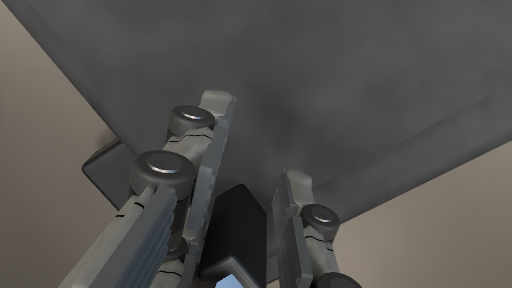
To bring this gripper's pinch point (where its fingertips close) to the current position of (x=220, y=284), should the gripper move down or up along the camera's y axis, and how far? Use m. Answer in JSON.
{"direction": "down", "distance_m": 0.031}

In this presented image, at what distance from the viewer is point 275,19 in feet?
0.55

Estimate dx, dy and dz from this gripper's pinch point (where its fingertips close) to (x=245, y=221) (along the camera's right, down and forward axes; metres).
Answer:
(-0.001, 0.012, 0.024)

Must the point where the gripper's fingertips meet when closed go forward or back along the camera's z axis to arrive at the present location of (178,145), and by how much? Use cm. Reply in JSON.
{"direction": "back", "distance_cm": 4.4}

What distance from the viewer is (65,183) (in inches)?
9.71

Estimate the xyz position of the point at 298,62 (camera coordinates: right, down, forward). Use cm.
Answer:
(2.0, -3.8, 17.5)

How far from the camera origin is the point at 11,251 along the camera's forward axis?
0.888 ft

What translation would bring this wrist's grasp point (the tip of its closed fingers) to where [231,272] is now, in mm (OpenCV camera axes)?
(-6, 27, -2)

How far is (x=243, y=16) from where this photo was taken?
0.550 ft

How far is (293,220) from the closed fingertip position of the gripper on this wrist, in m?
0.03

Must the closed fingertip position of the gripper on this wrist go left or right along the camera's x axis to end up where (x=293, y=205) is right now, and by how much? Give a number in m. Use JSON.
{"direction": "right", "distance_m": 0.018}

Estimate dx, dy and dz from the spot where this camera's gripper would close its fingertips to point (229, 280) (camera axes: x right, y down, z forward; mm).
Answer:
(-7, 30, -3)

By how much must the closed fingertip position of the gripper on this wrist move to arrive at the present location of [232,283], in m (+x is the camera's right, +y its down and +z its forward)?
(-0.005, 0.031, -0.002)

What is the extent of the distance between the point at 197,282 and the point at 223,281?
14mm

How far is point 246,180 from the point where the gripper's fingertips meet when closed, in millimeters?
49

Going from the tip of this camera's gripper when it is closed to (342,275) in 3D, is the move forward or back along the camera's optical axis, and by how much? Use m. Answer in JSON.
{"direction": "back", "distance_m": 0.042}

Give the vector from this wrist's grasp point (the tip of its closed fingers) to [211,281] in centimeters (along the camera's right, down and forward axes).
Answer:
(-1.4, 3.0, -0.3)

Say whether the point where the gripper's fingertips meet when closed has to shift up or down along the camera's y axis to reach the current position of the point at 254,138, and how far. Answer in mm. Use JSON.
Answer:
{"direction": "up", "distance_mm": 27}
